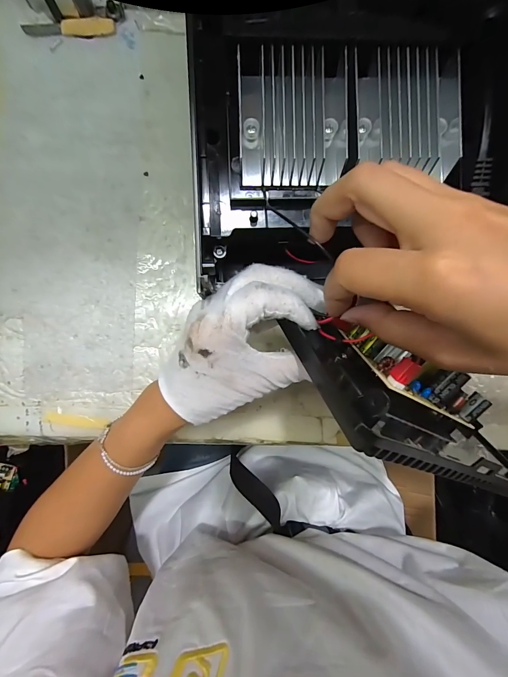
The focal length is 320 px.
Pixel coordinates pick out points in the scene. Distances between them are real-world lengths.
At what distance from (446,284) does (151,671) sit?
0.271 metres

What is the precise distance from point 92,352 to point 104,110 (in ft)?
0.751

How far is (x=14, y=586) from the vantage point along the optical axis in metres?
0.258

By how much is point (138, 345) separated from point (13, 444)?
5.97 inches

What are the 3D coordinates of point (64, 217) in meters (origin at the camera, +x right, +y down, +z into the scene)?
(-0.180, -0.115, 0.308)

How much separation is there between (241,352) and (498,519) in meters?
0.824

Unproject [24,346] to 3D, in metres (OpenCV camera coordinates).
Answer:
(-0.214, 0.008, 0.303)

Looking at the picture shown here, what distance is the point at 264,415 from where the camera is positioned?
1.031 feet

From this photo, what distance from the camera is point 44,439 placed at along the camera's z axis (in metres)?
0.308

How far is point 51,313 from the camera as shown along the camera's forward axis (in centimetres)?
30.8

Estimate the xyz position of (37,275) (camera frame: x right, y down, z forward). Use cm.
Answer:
(-20.5, -5.9, 30.7)

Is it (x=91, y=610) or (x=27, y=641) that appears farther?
(x=91, y=610)

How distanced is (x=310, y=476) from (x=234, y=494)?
9.9 centimetres

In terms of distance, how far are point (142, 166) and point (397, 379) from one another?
0.294 m

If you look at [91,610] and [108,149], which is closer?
[91,610]

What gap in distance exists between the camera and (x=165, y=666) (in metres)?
0.201

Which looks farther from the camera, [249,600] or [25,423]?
[25,423]

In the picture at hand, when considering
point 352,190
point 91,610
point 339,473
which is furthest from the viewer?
point 339,473

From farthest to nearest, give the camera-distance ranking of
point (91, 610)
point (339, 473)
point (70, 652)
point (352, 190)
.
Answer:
point (339, 473), point (91, 610), point (70, 652), point (352, 190)

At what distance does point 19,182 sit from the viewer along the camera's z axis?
1.001ft

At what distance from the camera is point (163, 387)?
225mm

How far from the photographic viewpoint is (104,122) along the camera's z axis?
308 millimetres

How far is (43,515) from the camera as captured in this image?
278 mm
